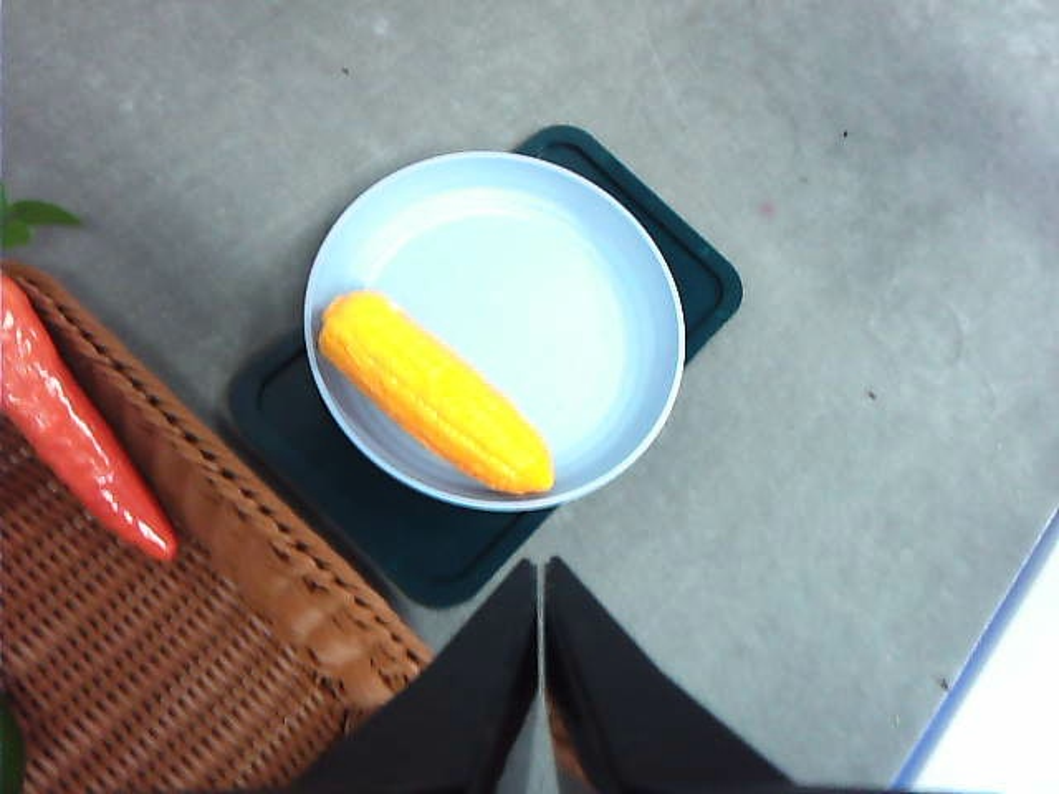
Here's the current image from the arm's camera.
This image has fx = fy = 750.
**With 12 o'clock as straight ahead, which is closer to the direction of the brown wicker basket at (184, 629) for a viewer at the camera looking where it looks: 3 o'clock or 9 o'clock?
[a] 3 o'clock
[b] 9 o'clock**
b

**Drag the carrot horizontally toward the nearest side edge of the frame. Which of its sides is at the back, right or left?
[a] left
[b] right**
b

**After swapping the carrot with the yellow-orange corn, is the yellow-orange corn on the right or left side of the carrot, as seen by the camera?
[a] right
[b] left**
b

